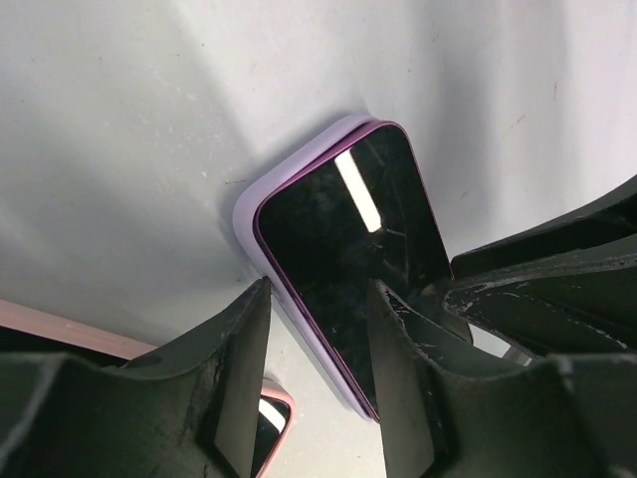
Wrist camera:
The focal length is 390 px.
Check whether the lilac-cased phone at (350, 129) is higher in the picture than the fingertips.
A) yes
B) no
A
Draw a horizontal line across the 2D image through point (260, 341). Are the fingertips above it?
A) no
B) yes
B
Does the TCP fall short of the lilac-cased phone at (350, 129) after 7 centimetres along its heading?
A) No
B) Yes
A
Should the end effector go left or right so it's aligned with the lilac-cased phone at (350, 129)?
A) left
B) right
B
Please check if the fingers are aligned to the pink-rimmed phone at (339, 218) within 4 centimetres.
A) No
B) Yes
B
